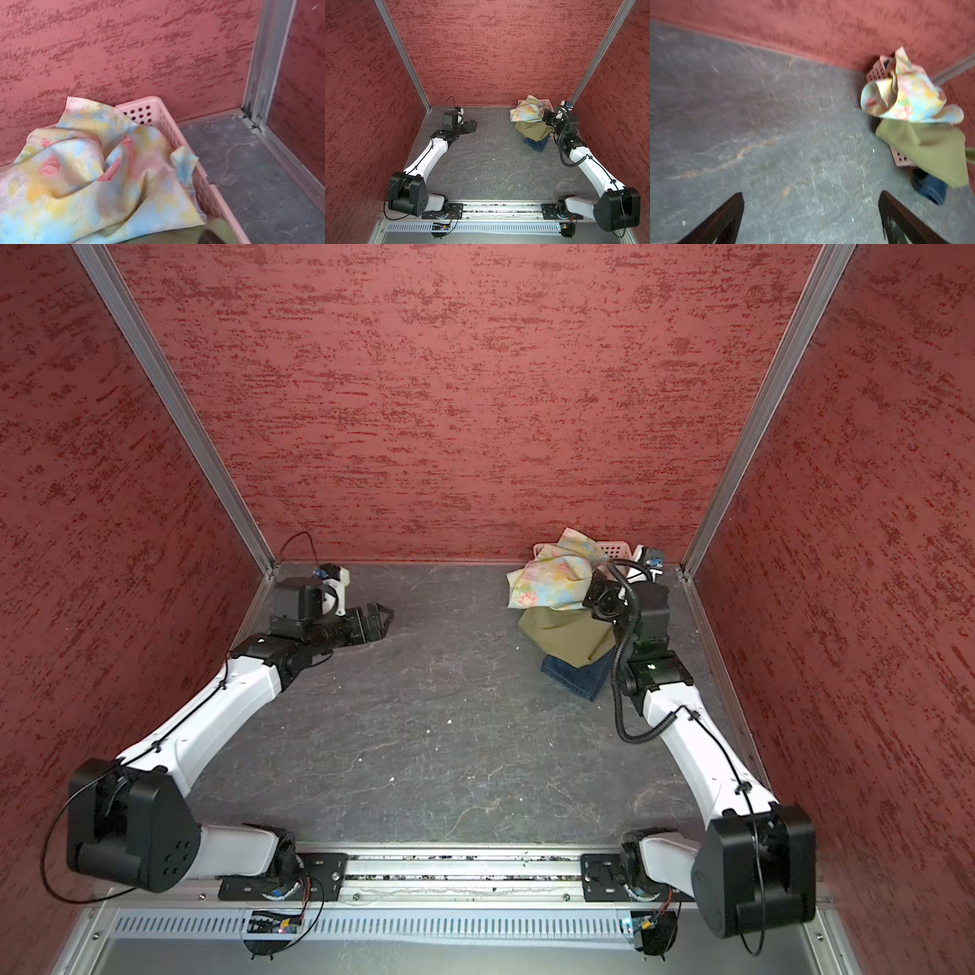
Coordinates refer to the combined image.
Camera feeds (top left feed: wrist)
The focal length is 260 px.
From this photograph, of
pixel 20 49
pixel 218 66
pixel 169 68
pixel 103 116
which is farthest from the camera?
pixel 218 66

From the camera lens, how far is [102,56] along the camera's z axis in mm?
426

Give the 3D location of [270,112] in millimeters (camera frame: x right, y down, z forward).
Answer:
(198, -21, 597)

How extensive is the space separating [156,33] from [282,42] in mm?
212

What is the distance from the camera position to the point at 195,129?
0.547 metres

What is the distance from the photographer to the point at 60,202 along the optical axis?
27.3cm

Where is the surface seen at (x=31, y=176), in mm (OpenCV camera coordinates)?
(-165, 67, 300)

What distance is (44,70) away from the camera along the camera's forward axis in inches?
15.74

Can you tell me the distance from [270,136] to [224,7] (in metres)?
0.244

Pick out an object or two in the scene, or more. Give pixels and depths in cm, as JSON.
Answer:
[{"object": "pink basket", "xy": [214, 195], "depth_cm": 35.6}, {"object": "crumpled floral skirt", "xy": [85, 191], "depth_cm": 28.3}]

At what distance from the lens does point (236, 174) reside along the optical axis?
47.7 centimetres

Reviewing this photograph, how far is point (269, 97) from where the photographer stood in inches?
22.78

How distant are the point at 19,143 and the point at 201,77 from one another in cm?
38.7

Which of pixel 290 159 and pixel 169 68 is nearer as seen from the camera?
pixel 169 68

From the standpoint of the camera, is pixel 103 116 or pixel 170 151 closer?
pixel 170 151

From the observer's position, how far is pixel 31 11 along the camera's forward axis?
0.334m

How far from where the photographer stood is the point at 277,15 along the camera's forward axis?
478 millimetres

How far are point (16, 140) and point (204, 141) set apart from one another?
37.0cm
